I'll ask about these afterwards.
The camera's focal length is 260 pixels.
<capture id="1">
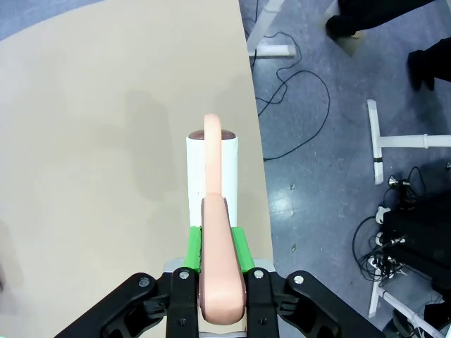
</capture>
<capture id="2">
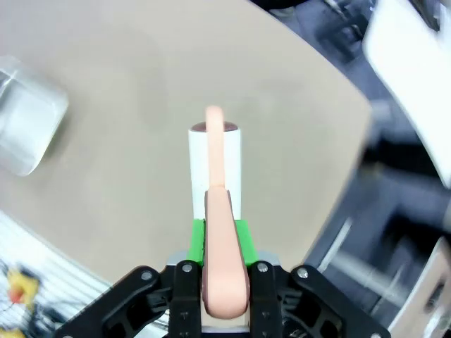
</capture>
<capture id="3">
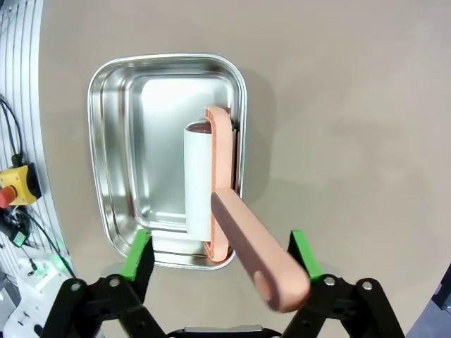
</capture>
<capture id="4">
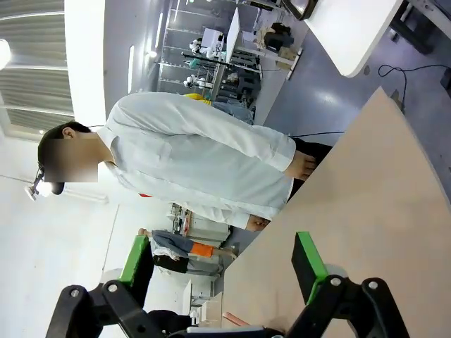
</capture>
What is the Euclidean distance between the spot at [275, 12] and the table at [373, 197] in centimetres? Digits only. 470.8
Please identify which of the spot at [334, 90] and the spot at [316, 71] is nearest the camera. spot at [334, 90]
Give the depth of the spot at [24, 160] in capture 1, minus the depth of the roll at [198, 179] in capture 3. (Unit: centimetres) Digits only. 11.3
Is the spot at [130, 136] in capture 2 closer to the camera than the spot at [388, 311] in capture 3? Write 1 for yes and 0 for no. 0
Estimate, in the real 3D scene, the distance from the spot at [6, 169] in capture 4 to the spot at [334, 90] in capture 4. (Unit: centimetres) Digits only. 654.0
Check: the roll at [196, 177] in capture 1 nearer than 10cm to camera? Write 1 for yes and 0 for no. 0
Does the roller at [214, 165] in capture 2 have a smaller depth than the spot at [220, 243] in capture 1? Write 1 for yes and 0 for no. 0
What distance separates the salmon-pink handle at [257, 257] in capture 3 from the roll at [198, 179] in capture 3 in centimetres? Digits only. 10.3
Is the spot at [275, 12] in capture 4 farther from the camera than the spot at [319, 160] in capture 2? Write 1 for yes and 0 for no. 1
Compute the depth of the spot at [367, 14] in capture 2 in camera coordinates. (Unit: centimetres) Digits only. 120.9
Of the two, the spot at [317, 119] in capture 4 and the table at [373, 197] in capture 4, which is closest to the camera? table at [373, 197] in capture 4
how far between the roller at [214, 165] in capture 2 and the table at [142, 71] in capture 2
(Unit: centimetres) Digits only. 29.3
